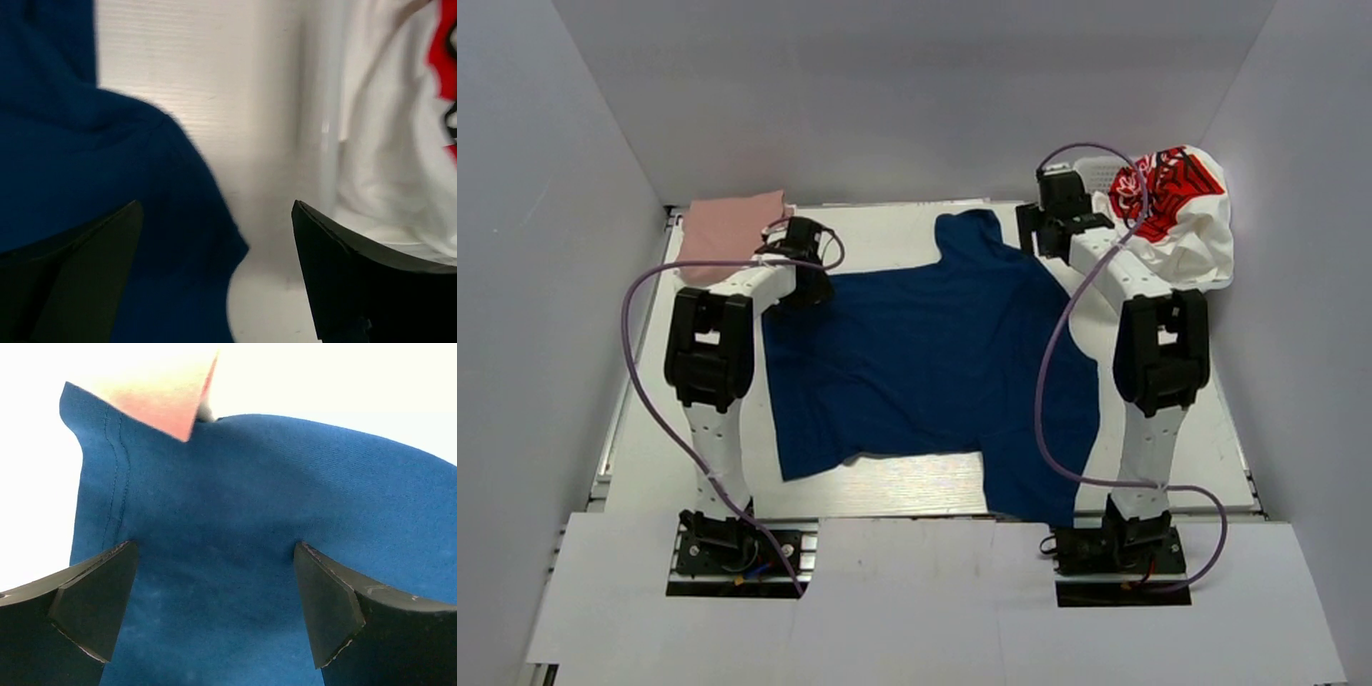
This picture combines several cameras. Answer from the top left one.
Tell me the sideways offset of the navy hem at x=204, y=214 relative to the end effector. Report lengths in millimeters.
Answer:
Left 16 mm
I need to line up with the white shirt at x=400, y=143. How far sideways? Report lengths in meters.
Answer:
Right 0.117 m
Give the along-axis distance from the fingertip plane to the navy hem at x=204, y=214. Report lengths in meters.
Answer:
Roughly 0.051 m
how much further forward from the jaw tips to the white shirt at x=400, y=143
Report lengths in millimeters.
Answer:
Roughly 49 mm
